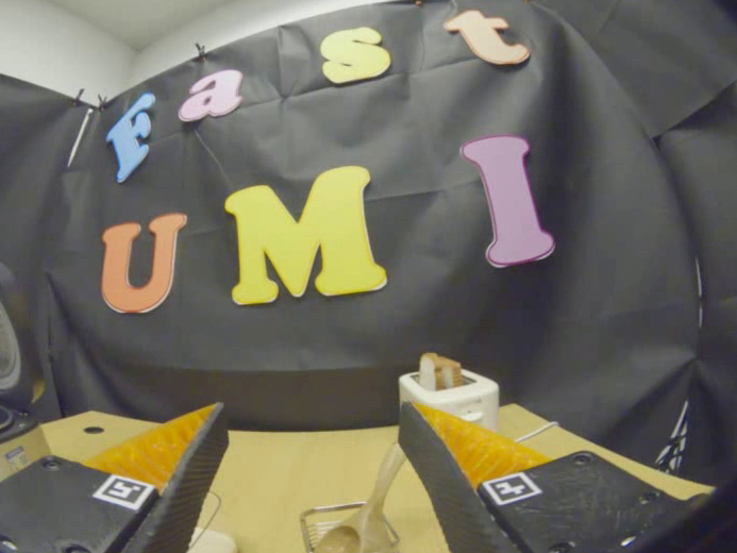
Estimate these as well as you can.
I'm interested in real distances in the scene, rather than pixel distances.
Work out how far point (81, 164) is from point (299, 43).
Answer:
97.7 centimetres
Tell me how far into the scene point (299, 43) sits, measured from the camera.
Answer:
84.8 centimetres
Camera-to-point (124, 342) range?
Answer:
77.7 centimetres
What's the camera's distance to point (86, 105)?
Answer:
103.6 centimetres
